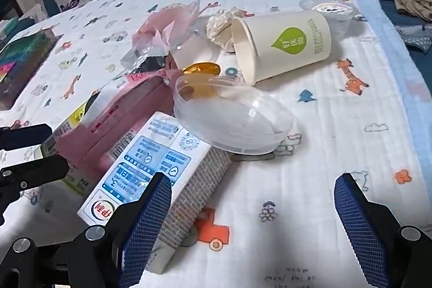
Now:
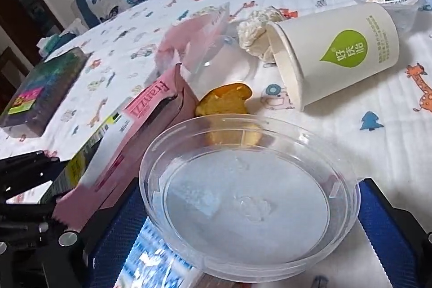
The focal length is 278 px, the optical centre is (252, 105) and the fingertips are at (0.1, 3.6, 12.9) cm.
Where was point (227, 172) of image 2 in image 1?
[203, 115]
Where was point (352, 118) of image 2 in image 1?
[292, 93]
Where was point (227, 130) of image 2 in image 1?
[208, 86]
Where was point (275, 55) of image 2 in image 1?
[235, 45]
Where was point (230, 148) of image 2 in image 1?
[204, 100]
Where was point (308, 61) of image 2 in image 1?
[262, 46]
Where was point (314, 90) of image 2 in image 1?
[265, 69]
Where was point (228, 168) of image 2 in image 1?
[204, 112]
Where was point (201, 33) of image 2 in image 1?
[182, 17]
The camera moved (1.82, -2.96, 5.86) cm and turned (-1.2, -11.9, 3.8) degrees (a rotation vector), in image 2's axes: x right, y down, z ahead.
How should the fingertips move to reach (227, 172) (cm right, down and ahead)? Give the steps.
In image 1: (203, 115)
Lens distortion: small
Corrected for the turn = (203, 115) rotated by (1.2, 11.9, -3.8) degrees = (262, 110)
Parallax in y = 110 - 172 = -62 px
Pixels from centre = 110 - 105 = 5 px
Depth = (focal length * move down - pixels from centre * move ahead) / parallax = (278 * (-2.96) - 5 * 5.86) / (-62) = (-822.88 - 29.3) / (-62) = -852.18 / (-62) = 13.7 cm
Right of the camera = (x - centre x) * depth / focal length = (227 - 252) * 13.7 / 278 = -1.2 cm
Down from the camera = (y - centre y) * depth / focal length = (172 - 105) * 13.7 / 278 = 3.3 cm
From the fingertips = (right, down, depth) - fingertips = (-1.2, 3.3, 13.7) - (0.1, 3.6, 12.9) = (-1.3, -0.3, 0.8) cm
Would closing now pinch that exact spot? maybe
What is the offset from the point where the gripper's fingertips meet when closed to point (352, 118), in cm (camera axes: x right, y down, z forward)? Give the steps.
In image 1: (292, 93)
Lens distortion: small
Corrected for the turn = (292, 93) rotated by (1.2, 11.9, -3.8) degrees = (353, 82)
Parallax in y = 82 - 118 = -36 px
Pixels from centre = 82 - 105 = -23 px
Depth = (focal length * move down - pixels from centre * move ahead) / parallax = (278 * (-2.96) - (-23) * 5.86) / (-36) = (-822.88 - (-134.78)) / (-36) = -688.1 / (-36) = 19.1 cm
Right of the camera ~ 7.2 cm
Down from the camera ~ 1.0 cm
From the fingertips = (right, down, depth) - fingertips = (7.2, 1.0, 19.1) - (0.1, 3.6, 12.9) = (7.1, -2.6, 6.2) cm
Would closing now pinch that exact spot? no
